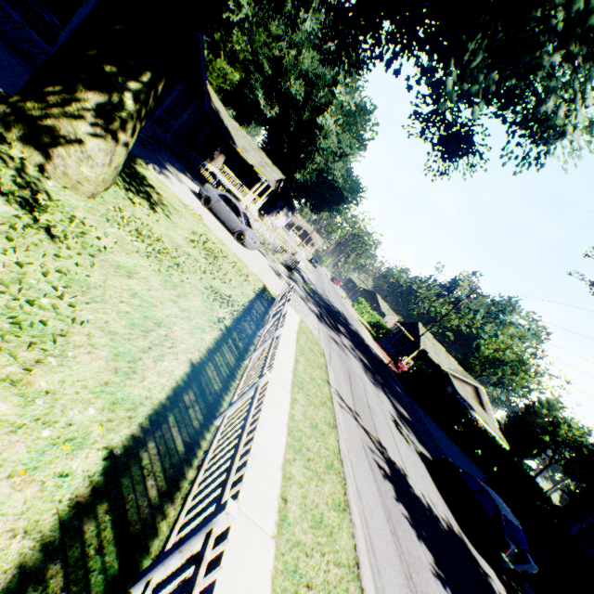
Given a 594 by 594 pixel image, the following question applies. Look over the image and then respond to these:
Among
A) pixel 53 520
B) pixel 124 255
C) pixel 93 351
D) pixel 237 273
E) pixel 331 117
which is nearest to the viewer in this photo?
pixel 53 520

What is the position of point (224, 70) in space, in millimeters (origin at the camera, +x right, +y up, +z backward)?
(-8870, 27626, -36156)

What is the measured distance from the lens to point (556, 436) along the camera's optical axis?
5978 centimetres

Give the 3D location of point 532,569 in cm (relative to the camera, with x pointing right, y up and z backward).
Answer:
(839, -972, -1059)

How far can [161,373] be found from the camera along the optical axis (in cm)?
502

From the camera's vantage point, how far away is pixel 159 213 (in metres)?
11.0

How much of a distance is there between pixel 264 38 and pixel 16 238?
42202 mm

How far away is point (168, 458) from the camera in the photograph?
3.97m

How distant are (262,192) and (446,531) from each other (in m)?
47.9

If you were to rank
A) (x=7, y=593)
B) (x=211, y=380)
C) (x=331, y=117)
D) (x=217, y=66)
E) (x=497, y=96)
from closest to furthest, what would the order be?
1. (x=7, y=593)
2. (x=211, y=380)
3. (x=497, y=96)
4. (x=217, y=66)
5. (x=331, y=117)

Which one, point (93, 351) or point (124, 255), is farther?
point (124, 255)

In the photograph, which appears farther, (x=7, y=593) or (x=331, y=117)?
(x=331, y=117)

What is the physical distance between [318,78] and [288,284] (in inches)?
1260

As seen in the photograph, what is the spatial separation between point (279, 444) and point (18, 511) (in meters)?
4.19

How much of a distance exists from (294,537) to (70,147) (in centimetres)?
913

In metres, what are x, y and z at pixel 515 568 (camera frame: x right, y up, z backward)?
(7.73, -9.60, -10.50)

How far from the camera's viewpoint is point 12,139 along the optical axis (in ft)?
22.1

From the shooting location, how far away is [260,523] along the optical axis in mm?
4215

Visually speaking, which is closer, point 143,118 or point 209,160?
point 143,118

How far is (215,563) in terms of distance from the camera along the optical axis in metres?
2.18

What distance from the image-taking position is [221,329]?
789 centimetres

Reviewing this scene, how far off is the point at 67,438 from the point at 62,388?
2.13ft

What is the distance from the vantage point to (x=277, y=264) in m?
24.8
